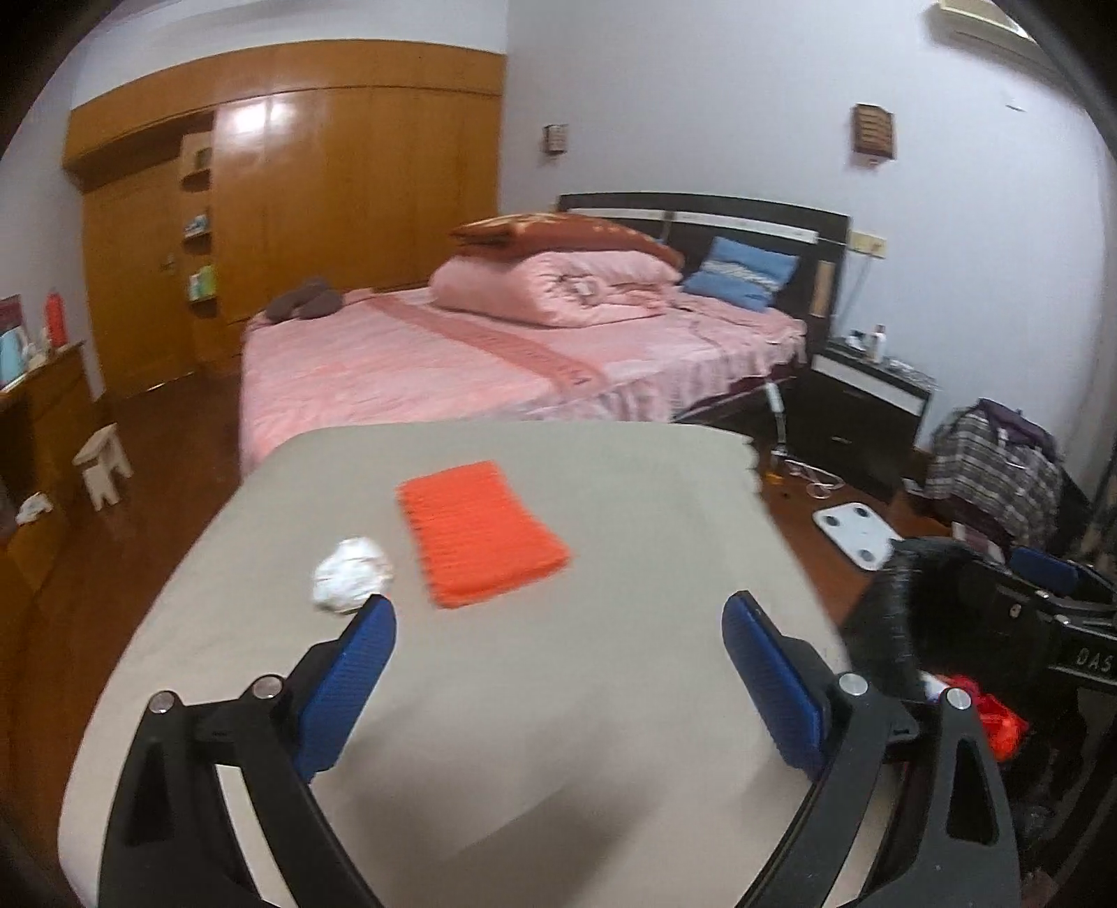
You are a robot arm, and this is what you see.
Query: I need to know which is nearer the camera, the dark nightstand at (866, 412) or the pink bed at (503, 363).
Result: The pink bed
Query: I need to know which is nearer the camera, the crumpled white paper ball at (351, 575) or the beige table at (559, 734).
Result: The beige table
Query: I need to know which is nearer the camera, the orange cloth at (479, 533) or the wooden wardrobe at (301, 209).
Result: The orange cloth
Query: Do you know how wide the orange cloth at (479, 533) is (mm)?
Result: 95mm
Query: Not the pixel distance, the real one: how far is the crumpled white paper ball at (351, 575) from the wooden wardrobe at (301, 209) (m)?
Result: 3.147m
